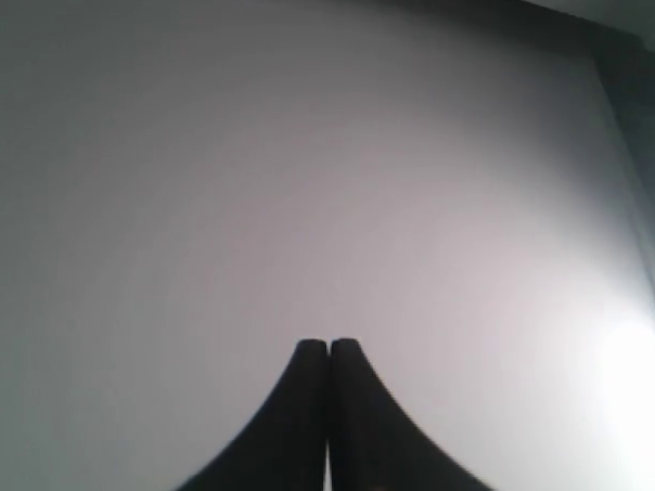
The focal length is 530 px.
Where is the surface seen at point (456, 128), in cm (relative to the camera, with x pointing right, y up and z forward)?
(11.4, 10.4, 47.1)

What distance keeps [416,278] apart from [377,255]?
0.033 metres

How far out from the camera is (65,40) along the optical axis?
0.399 metres

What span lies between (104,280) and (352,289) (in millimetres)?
162

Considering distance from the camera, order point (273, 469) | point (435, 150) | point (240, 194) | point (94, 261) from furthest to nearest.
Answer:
1. point (435, 150)
2. point (240, 194)
3. point (94, 261)
4. point (273, 469)

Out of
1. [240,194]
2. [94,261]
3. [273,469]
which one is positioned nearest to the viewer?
[273,469]

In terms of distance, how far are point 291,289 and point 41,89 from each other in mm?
227

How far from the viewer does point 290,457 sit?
0.239 feet

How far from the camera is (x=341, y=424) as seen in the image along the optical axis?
0.279ft

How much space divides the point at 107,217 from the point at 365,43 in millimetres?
279

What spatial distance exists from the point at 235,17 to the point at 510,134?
26.4 cm

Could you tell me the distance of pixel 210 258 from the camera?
35.7 cm

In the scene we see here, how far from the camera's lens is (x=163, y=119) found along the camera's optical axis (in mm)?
393

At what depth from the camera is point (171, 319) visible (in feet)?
1.099

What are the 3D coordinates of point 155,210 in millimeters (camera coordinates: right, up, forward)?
(-116, 24, 362)

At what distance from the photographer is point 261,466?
7.0 centimetres

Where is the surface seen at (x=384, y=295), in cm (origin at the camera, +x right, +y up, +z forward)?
(4.0, -3.5, 37.9)

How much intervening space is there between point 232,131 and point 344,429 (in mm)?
351

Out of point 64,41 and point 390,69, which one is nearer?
point 64,41

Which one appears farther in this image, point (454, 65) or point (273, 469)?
point (454, 65)

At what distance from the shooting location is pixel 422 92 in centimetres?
47.9

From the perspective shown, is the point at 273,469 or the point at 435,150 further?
the point at 435,150

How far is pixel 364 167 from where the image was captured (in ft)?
1.393
